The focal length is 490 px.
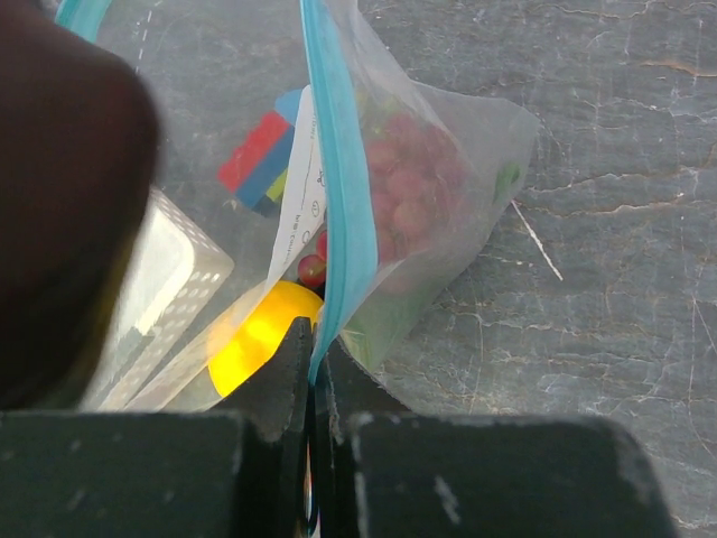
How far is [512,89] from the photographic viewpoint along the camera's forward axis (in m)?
0.342

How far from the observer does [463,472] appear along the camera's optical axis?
0.106 feet

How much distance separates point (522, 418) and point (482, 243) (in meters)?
0.306

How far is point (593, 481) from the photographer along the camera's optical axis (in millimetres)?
33

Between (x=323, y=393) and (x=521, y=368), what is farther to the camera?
(x=521, y=368)

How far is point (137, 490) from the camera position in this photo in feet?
0.098

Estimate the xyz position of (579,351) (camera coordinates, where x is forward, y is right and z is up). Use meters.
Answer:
(0.319, 0.140, -0.052)

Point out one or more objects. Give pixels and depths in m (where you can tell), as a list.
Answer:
- yellow fruit (261,331): 0.246 m
- bag (450,146)
- blue zipper (335,169)

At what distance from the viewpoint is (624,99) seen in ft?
1.077

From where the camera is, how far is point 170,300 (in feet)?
0.930

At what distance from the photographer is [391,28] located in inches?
14.29

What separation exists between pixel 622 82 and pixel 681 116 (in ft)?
0.135

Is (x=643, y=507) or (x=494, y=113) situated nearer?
(x=643, y=507)

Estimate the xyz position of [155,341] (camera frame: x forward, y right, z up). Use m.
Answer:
(0.308, -0.134, -0.048)

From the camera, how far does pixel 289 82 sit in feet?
1.232

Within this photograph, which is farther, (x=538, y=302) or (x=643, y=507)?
(x=538, y=302)

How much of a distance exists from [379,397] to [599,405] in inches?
10.89

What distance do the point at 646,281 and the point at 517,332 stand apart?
0.274 feet
